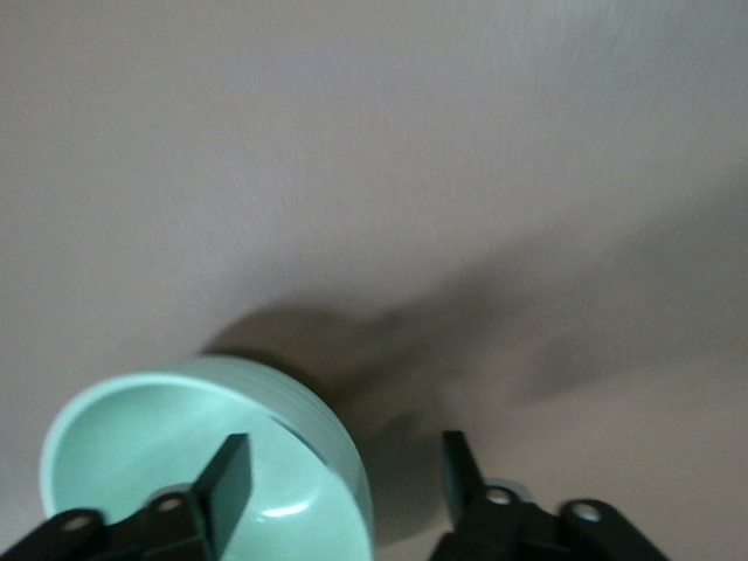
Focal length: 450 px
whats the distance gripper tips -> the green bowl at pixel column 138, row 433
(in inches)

3.7 inches

